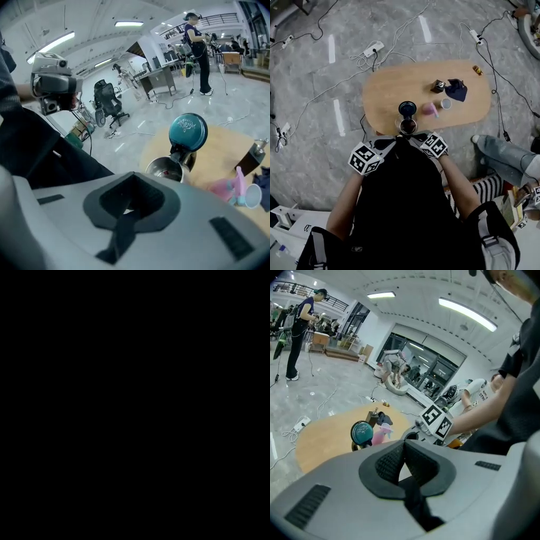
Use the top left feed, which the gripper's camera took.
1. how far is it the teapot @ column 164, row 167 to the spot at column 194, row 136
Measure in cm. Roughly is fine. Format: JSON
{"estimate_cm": 11}
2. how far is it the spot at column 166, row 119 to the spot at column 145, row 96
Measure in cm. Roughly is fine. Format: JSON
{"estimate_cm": 190}
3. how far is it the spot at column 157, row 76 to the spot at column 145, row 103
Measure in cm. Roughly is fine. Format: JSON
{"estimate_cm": 86}
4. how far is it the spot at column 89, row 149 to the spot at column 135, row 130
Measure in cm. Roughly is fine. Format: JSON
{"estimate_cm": 152}
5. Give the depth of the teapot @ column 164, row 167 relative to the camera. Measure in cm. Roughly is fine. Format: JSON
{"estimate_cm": 20}
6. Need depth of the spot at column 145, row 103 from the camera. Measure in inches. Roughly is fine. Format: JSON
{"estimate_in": 94}
